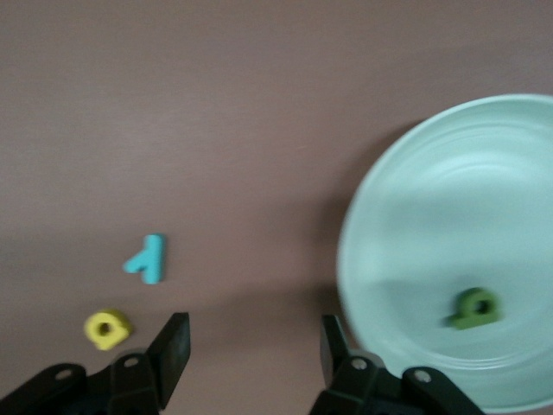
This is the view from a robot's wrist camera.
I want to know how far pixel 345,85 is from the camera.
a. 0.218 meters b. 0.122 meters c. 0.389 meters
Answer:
a
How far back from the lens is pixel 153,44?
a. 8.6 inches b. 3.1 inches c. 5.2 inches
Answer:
a
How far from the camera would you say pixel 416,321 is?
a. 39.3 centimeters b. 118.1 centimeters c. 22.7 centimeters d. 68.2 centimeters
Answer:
c
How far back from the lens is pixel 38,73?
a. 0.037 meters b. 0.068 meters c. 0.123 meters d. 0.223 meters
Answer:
d
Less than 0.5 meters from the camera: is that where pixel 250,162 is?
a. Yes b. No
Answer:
a
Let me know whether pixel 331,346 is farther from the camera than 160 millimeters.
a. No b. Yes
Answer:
a
